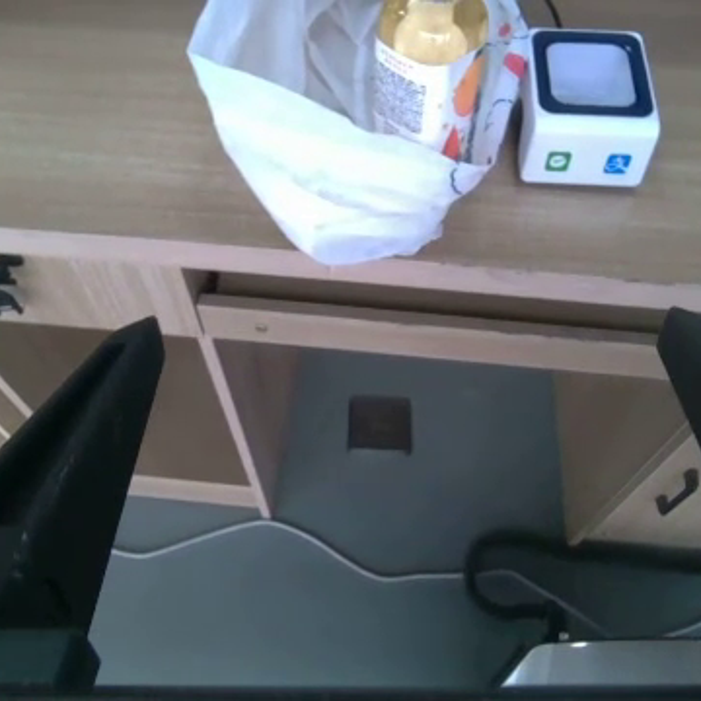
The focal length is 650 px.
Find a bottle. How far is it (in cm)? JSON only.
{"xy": [433, 30], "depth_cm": 38.2}
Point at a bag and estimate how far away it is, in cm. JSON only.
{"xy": [359, 191], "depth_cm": 42.7}
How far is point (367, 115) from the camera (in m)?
0.55
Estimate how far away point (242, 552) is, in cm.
106.4
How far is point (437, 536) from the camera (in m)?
1.08
